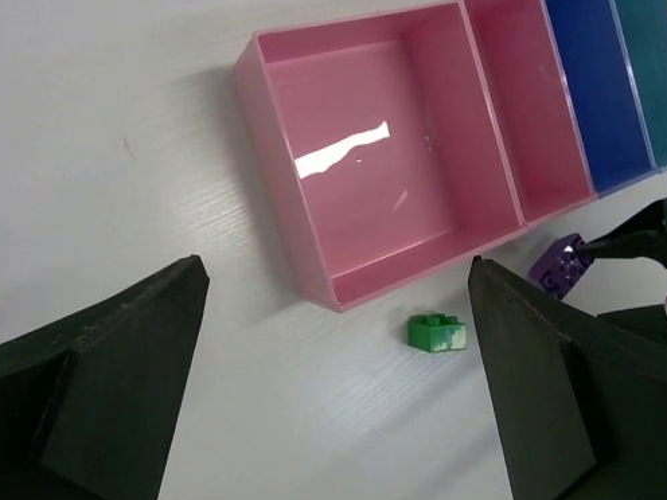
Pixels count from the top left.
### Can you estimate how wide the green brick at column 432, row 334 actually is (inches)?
1.1 in.

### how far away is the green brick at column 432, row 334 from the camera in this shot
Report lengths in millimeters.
377 mm.

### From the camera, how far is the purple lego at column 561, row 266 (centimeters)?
44.7 cm.

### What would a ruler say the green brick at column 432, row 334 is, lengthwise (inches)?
1.7 in.

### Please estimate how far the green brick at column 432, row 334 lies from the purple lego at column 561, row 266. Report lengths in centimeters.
14.5 cm.

